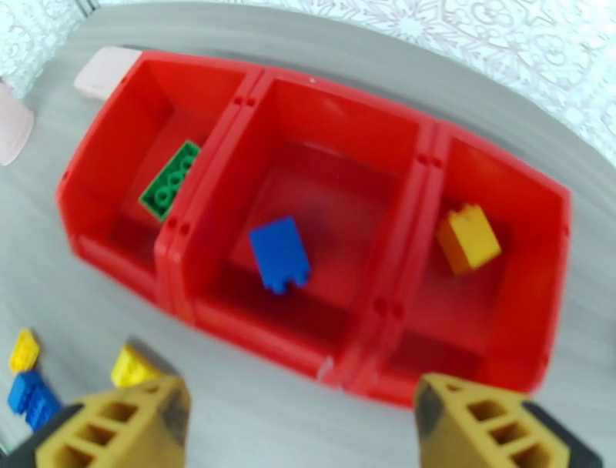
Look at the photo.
Operator: Would the blue brick located at (x=279, y=251) go between two walls 6.7 cm apart? (Y/N)
Robot: Y
Operator: the depth at the small green square plastic brick located at (x=157, y=198) in cm? No need to be exact. Answer in a sentence.
Robot: The small green square plastic brick located at (x=157, y=198) sits about 23 cm away.
Operator: How far are the yellow brick located at (x=467, y=239) and the small green square plastic brick located at (x=157, y=198) from each other in cm? No need to be exact. Tell me briefly.
Robot: ~23 cm
Operator: From the camera, how far is the yellow brick located at (x=467, y=239) in cm? No need to be exact. Answer in a sentence.
Robot: It's 21 cm away.
